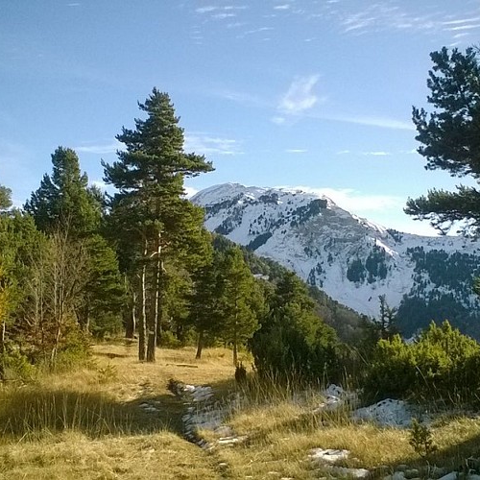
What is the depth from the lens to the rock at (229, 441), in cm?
696.9
